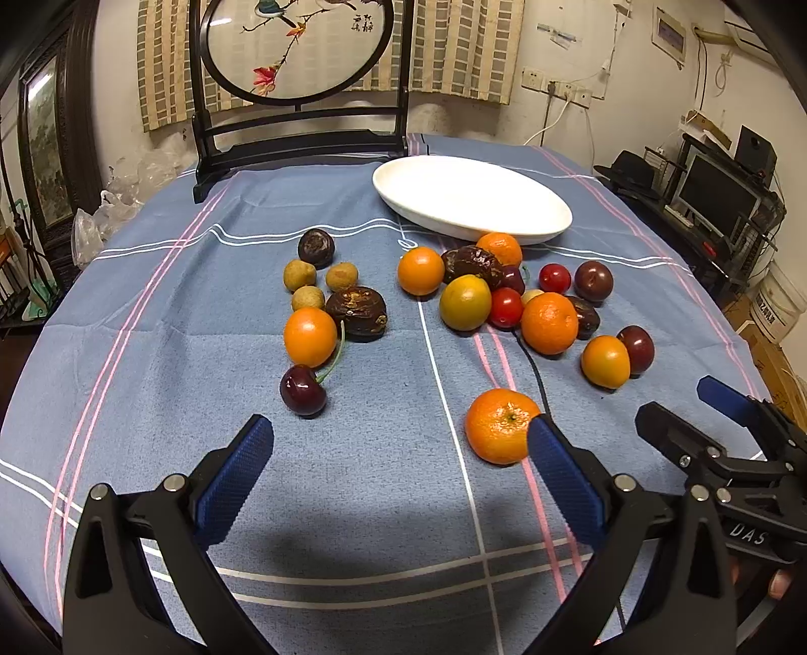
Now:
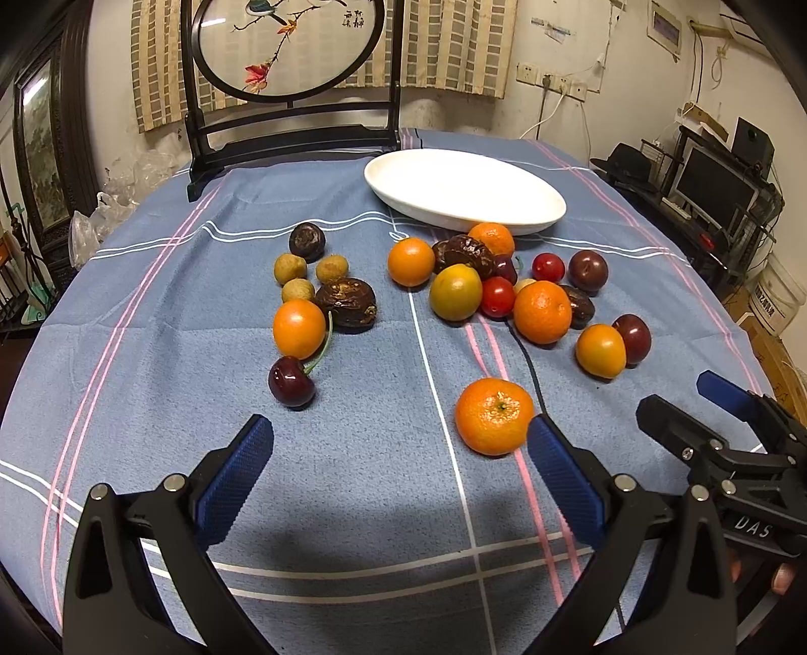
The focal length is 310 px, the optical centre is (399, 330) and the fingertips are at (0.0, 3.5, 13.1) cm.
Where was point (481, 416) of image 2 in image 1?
[492, 426]
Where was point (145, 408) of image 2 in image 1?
[152, 413]
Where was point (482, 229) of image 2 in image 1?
[491, 239]
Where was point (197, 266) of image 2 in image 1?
[205, 270]
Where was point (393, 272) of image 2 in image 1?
[403, 281]
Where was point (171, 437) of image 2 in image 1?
[180, 443]
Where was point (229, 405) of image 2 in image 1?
[239, 412]
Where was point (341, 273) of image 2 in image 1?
[351, 281]
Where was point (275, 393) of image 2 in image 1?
[287, 401]
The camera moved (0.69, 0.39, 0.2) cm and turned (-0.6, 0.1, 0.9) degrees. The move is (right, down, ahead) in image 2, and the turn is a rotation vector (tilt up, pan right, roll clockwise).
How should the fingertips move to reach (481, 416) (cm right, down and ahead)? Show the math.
Match in image 1: (492, 426)
Lens distortion: too large to triangulate
Depth by eye ≈ 14.5 cm
Right of the camera ≈ 4.1 cm
Down from the camera ≈ 4.2 cm
Offset = (right, down, depth) − fingertips = (4.1, 4.2, 14.5) − (0.0, 3.5, 13.1) = (4.1, 0.7, 1.4) cm
Would closing now pinch that exact spot? maybe
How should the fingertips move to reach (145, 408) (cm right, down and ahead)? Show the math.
Match in image 1: (152, 413)
Lens distortion: too large to triangulate
Depth by eye ≈ 14.9 cm
Right of the camera ≈ -16.8 cm
Down from the camera ≈ 5.1 cm
Offset = (right, down, depth) − fingertips = (-16.8, 5.1, 14.9) − (0.0, 3.5, 13.1) = (-16.8, 1.6, 1.8) cm
Would closing now pinch that exact spot? no
